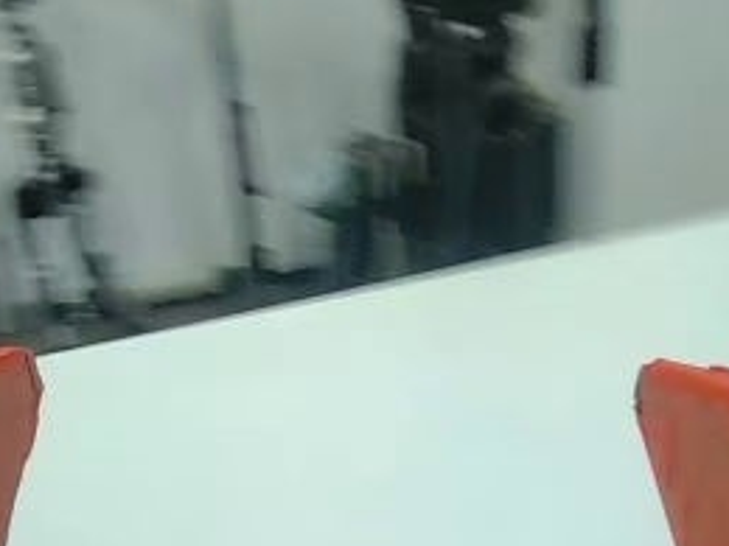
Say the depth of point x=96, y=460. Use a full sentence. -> From where the picture was taken, point x=96, y=460 is about 425 mm away.
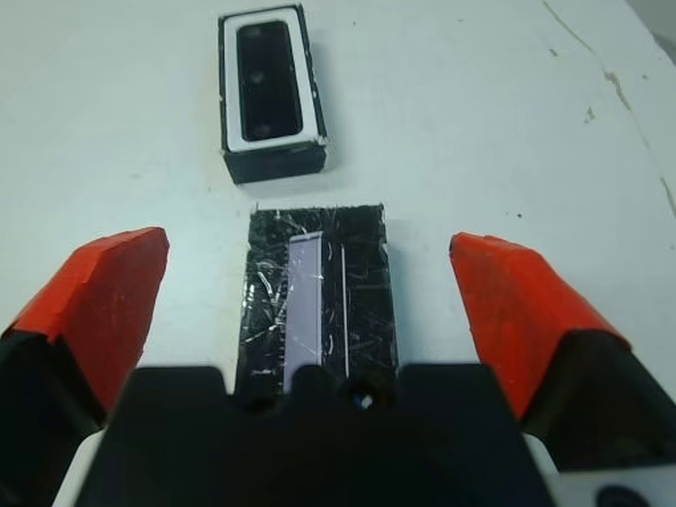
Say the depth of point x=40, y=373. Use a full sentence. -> From where the picture was taken, point x=40, y=373 is about 68 mm away.
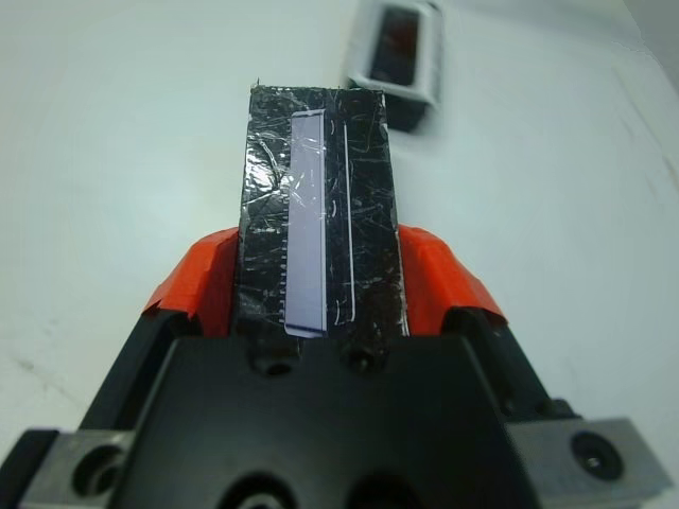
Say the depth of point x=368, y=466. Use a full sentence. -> From where the picture was taken, point x=368, y=466 is about 42 mm away.
